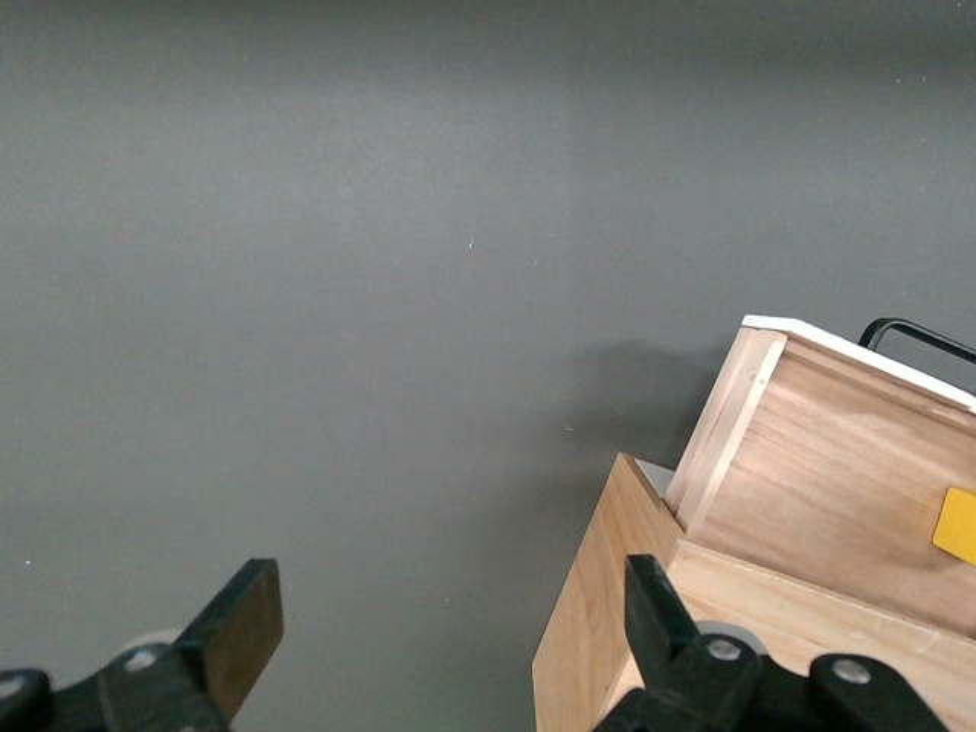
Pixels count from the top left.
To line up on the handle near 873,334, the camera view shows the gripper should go up.
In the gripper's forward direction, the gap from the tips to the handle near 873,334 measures twenty-seven centimetres.
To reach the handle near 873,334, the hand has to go right.
